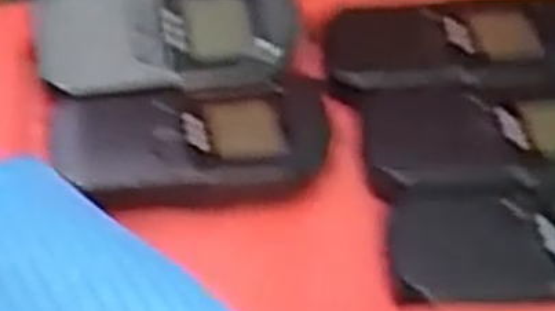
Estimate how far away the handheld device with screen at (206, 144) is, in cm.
42.3
